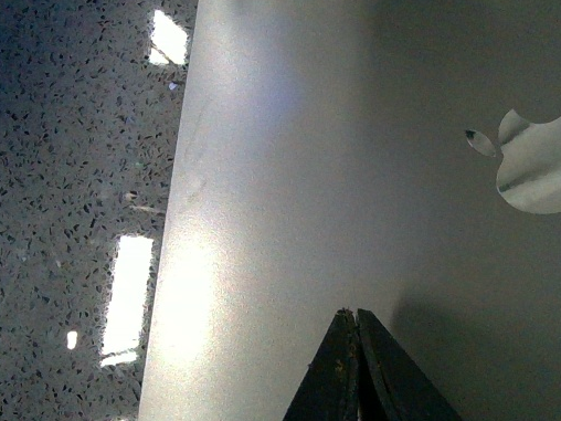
distance from the surface at column 461, row 23 to the surface at column 44, row 385: 18 cm.
distance from the surface at column 186, row 107 to the surface at column 288, row 170: 4 cm.
distance from the surface at column 1, row 209 to the surface at column 27, row 114: 4 cm.
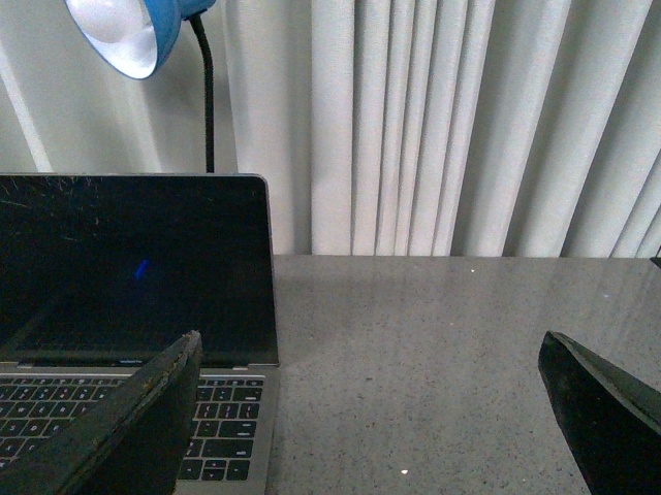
distance from the surface at column 444, row 196 to the surface at column 534, row 147: 15 cm.
distance from the surface at column 627, row 268 to the surface at column 53, row 178: 74 cm.
distance from the surface at column 405, row 268 to the surface at column 119, row 113: 46 cm.
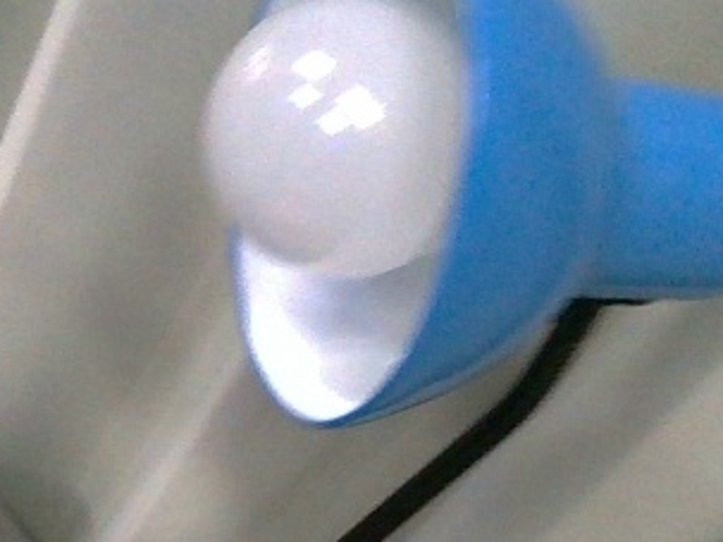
distance from the surface at column 153, row 56 to the surface at column 1, row 411: 23 cm.
distance from the surface at column 487, row 82 to the surface at column 445, row 48: 3 cm.
distance from the surface at column 643, row 521 to the surface at column 280, row 337: 16 cm.
